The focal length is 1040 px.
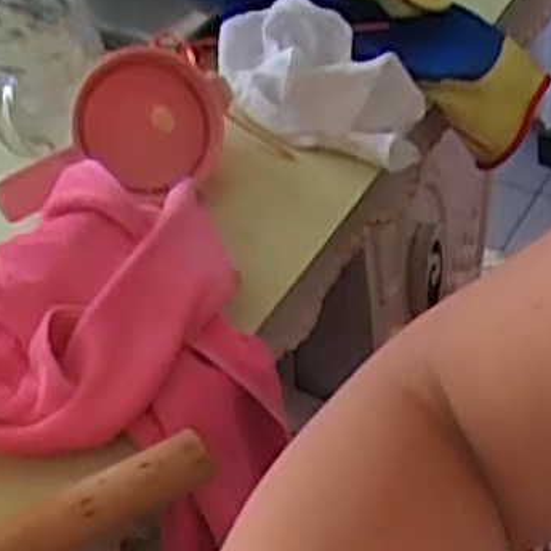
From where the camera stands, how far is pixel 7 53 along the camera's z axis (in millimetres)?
623

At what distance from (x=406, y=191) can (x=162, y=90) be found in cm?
17.2

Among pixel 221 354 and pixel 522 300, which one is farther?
pixel 221 354

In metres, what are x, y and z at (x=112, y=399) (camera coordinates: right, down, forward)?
(-0.078, 0.060, 0.503)

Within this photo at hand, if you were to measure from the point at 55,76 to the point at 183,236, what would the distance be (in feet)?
0.555

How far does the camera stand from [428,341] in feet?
1.157

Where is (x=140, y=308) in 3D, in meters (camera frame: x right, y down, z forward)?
(-0.064, 0.016, 0.499)

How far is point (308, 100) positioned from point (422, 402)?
35.0 centimetres

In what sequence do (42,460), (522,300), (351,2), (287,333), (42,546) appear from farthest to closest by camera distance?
(351,2)
(287,333)
(42,460)
(42,546)
(522,300)

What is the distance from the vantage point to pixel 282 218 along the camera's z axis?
2.053 ft

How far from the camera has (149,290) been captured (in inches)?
19.75

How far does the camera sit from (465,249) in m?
0.992

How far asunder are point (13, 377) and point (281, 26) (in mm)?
297

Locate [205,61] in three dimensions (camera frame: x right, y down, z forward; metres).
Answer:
(-0.047, -0.145, 0.736)

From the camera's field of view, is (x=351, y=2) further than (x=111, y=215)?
Yes

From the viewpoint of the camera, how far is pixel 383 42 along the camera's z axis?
2.297ft

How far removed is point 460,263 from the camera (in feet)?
3.281

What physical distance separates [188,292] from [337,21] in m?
0.235

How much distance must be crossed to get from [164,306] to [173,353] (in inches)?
1.05

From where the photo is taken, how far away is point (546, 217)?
1.409 metres

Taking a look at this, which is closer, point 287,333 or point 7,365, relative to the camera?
point 7,365

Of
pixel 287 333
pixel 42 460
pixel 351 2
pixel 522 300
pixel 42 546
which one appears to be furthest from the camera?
pixel 351 2

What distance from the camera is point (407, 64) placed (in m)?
0.683
